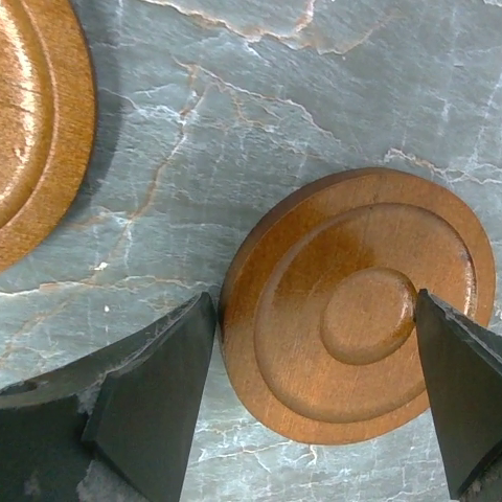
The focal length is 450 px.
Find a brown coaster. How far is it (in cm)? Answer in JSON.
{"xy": [371, 235], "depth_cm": 15.6}
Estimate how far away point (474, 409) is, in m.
0.095
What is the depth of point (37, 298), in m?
0.135
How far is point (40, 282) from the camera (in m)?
0.134
